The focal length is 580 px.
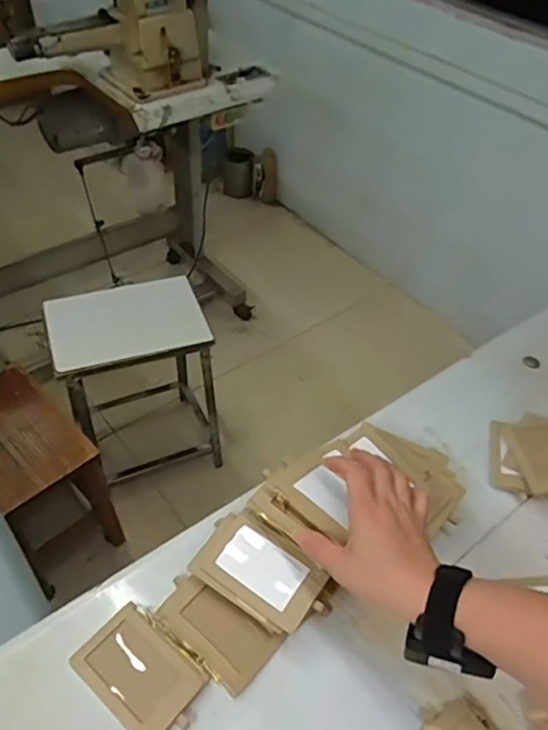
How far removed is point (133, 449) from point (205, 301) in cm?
57.1

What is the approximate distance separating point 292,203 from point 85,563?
4.581 ft

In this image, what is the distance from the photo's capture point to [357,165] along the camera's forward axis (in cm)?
185.6

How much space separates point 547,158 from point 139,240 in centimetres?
114.4

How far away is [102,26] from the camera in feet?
3.82

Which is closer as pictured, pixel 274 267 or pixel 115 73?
pixel 115 73

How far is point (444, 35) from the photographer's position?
4.612 feet

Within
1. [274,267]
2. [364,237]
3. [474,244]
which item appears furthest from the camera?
[274,267]

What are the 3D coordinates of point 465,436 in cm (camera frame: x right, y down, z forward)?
(24.4, 9.1, 73.5)

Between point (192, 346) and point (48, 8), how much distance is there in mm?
1193

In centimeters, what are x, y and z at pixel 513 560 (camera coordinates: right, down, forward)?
(25.8, 21.0, 62.0)

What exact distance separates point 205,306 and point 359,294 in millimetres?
604

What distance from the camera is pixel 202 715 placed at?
19.72 inches

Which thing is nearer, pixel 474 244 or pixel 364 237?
pixel 474 244

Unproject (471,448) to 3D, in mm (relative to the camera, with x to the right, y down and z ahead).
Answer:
(246, 104, 718)

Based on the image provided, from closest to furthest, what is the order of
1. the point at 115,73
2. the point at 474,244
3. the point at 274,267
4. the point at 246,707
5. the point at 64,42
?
the point at 246,707 → the point at 64,42 → the point at 115,73 → the point at 474,244 → the point at 274,267

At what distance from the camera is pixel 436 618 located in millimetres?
419

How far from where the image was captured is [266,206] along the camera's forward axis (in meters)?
2.17

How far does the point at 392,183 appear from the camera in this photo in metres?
1.84

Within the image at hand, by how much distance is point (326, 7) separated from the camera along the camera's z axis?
1.56 metres

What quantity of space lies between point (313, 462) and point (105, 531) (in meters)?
0.93

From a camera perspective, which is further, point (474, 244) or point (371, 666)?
point (474, 244)

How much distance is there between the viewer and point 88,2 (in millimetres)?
1650
